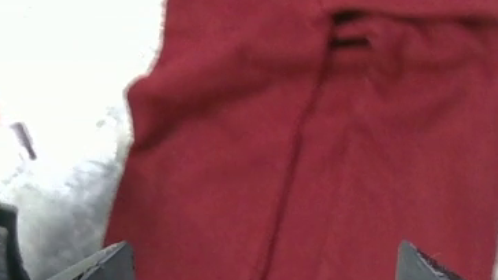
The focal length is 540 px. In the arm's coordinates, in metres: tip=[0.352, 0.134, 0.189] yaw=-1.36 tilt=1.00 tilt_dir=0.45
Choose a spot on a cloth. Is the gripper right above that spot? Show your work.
Cloth: at (357, 7)
Spot straight below the gripper: (378, 247)
Error right in the picture ≈ -0.009 m
Error up in the picture ≈ 0.139 m
Picture right, in the arm's axes = (cos(yaw), sin(yaw)) = (cos(-1.36), sin(-1.36)) = (0.209, -0.978)
Picture up, in the arm's axes = (-sin(yaw), cos(yaw)) = (0.978, 0.209)
Move = error right × picture right + error up × picture up = -0.009 × (0.209, -0.978) + 0.139 × (0.978, 0.209) = (0.134, 0.038) m
Goal = tip + move = (0.352, 0.134) + (0.134, 0.038) = (0.486, 0.172) m
Length of the move = √(0.134² + 0.038²) = 0.139 m
Lined up (within 0.02 m)? 0.139 ≥ 0.02, so no
